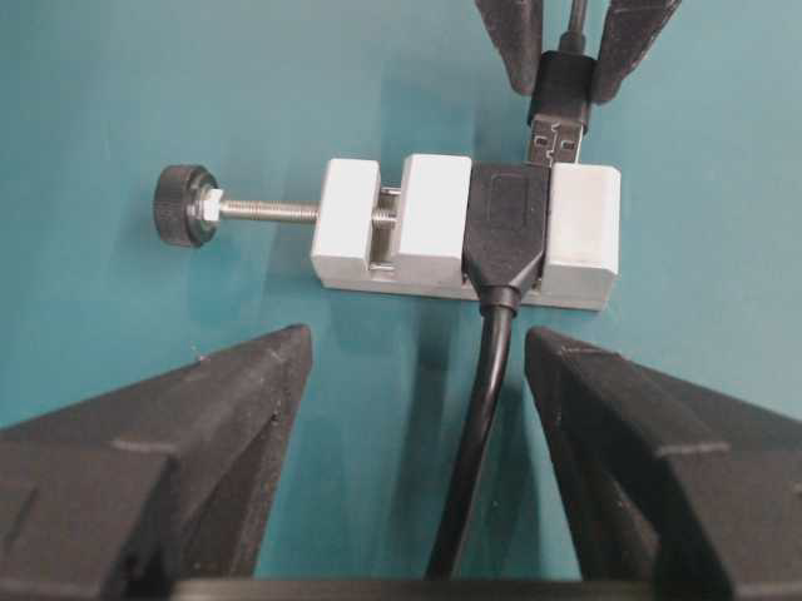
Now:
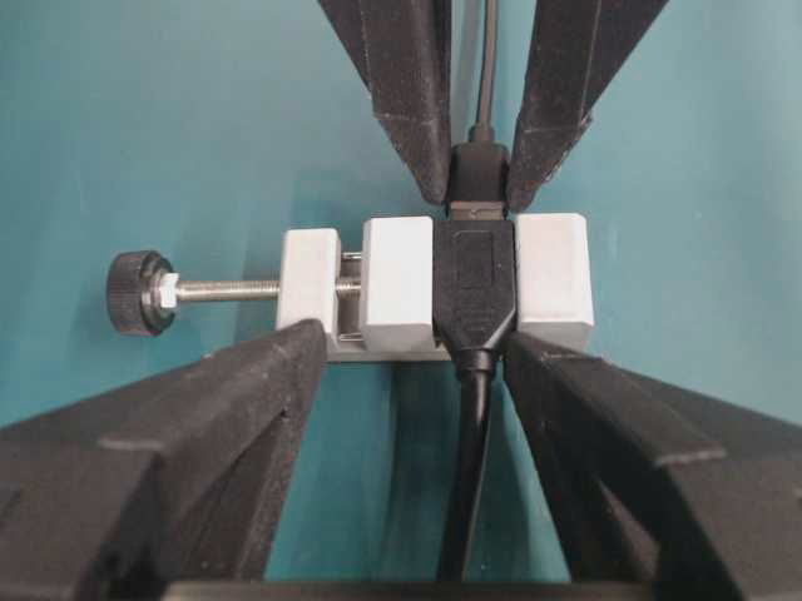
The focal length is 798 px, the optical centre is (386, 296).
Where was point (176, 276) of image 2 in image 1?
[220, 192]
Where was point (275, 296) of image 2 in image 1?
[313, 221]
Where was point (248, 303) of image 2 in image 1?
[288, 225]
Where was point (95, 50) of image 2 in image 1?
out of view
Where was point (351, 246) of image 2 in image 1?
[387, 182]
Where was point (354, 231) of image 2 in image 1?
[390, 168]
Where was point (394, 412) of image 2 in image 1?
[420, 338]
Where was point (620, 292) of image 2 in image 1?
[645, 241]
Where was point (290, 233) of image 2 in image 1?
[333, 162]
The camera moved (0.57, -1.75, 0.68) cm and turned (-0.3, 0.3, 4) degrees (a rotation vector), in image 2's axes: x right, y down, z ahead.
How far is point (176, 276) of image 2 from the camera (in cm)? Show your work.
In image 1: (220, 192)
Lens distortion: small
Corrected for the turn = (220, 192) rotated by (0.3, -0.3, -4) degrees = (209, 200)
Parallax in y = 200 − 276 = -76 px
Pixels from centre = 200 − 296 = -96 px
Depth = (focal length × move down − pixels from centre × move ahead) ÷ parallax = (798 × (-1.75) − (-96) × 0.68) ÷ (-76) = (-1396.5 − (-65.28)) ÷ (-76) = -1331.22 ÷ (-76) = 17.5 cm
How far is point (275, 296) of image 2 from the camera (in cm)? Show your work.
In image 1: (313, 221)
Lens distortion: small
Corrected for the turn = (313, 221) rotated by (0.3, -0.3, -4) degrees = (304, 222)
Parallax in y = 222 − 296 = -74 px
Pixels from centre = 222 − 296 = -74 px
Depth = (focal length × move down − pixels from centre × move ahead) ÷ parallax = (798 × (-1.75) − (-74) × 0.68) ÷ (-74) = (-1396.5 − (-50.32)) ÷ (-74) = -1346.18 ÷ (-74) = 18.2 cm
